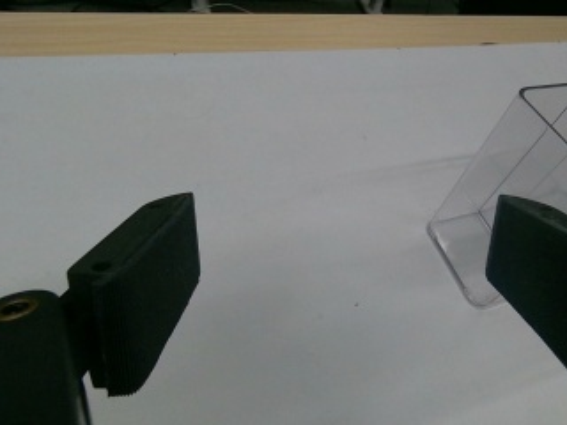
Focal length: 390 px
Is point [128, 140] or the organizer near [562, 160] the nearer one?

the organizer near [562, 160]

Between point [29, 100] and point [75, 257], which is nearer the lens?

point [75, 257]

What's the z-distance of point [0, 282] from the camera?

roughly 19.2 centimeters

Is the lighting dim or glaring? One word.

Dim

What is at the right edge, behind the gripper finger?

It is a clear plastic container.

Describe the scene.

Two black gripper fingers reach over a mostly empty white surface. A clear plastic container is at the right, partly cut off by the edge of the picture and partly hidden by a finger. A strip of light wood runs along the far edge of the surface.

